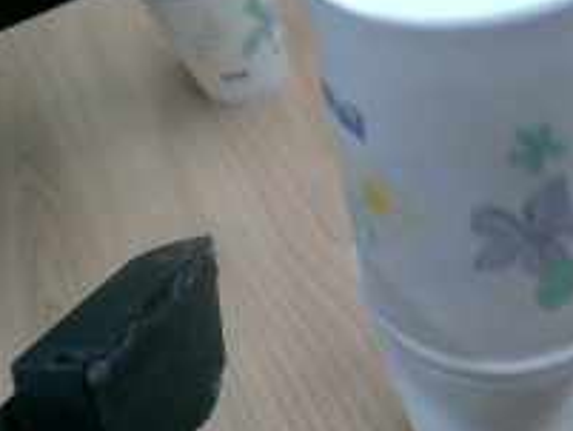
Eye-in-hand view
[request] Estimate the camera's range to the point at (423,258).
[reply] The point at (423,258) lies at roughly 11.0 centimetres from the camera.
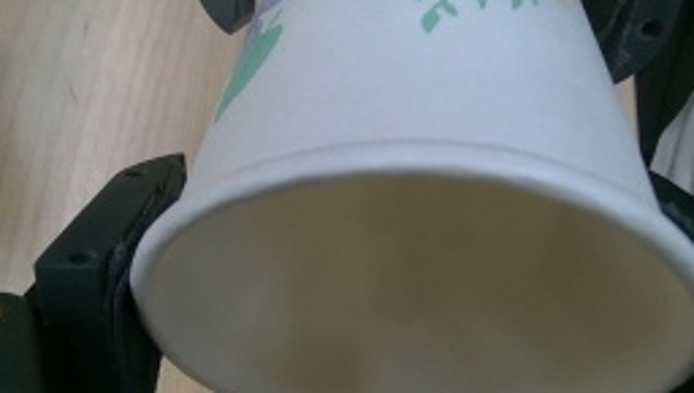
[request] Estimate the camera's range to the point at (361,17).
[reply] The point at (361,17) lies at roughly 6.3 centimetres from the camera.
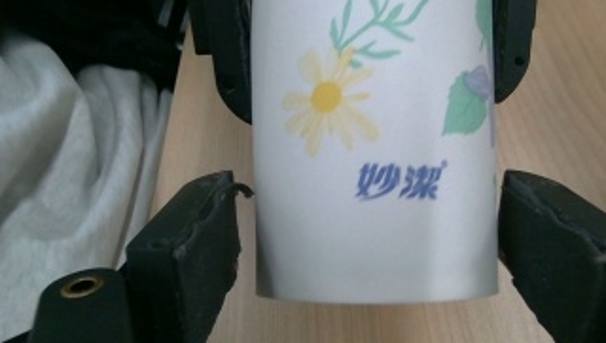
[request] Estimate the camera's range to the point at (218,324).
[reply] The point at (218,324) lies at roughly 19.2 centimetres from the camera.
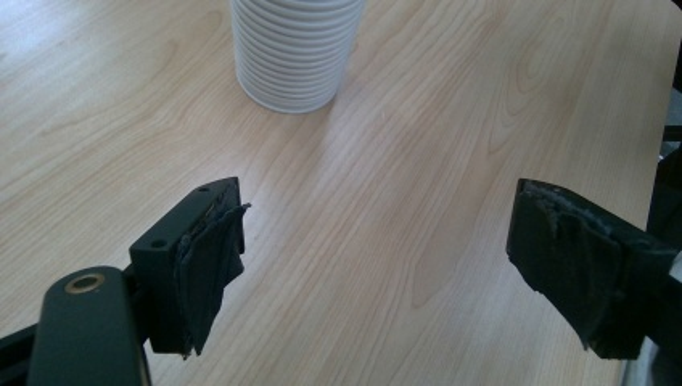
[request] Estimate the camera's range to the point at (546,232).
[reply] The point at (546,232) lies at roughly 7.4 centimetres from the camera.
